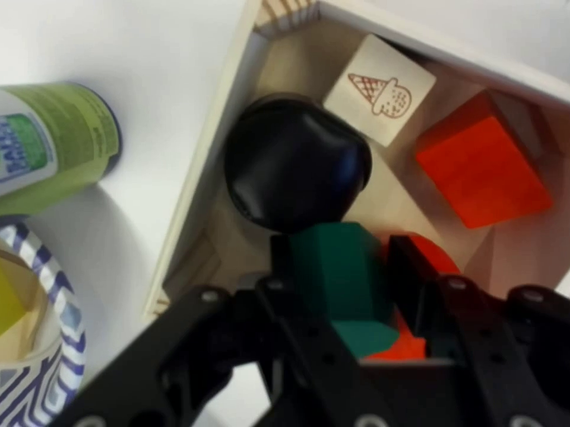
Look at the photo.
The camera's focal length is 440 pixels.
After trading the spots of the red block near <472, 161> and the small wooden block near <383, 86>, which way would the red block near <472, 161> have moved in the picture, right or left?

left

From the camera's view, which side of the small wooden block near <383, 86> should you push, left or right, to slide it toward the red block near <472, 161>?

left

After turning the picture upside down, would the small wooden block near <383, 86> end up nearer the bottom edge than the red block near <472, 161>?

yes

